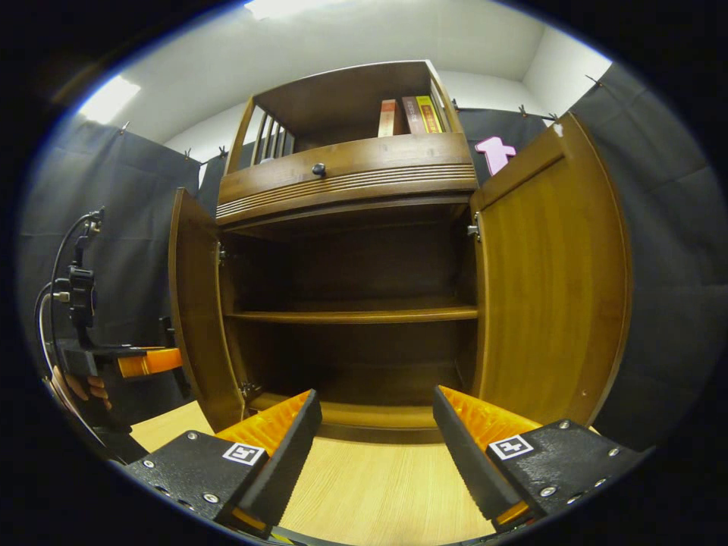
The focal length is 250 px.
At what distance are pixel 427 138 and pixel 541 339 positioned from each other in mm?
444

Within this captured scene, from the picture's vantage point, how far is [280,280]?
0.81 meters

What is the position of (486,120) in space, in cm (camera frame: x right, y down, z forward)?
(61.3, -87.9, 88.0)

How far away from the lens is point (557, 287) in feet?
0.56

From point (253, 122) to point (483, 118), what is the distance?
1.35 meters

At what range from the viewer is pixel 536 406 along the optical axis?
172mm

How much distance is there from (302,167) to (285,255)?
467mm

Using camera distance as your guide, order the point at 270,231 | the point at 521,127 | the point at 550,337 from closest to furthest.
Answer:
the point at 550,337 → the point at 270,231 → the point at 521,127

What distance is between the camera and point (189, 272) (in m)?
0.39

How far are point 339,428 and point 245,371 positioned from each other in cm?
31.6

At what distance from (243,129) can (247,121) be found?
0.156 ft

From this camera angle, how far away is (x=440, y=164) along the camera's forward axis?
395 mm

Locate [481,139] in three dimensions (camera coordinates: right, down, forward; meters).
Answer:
(0.539, -0.706, 0.873)

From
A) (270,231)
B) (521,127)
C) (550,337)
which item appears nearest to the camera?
(550,337)

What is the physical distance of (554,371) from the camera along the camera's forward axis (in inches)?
6.20

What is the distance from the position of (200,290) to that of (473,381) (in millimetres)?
605

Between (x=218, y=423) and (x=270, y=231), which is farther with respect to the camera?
(x=270, y=231)

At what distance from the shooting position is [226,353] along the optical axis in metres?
0.48

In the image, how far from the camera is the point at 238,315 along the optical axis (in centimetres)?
51.3

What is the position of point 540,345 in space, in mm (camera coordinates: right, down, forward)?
(184, 84, 193)

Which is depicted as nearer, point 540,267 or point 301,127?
point 540,267

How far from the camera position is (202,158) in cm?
125.5

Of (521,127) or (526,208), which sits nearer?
(526,208)
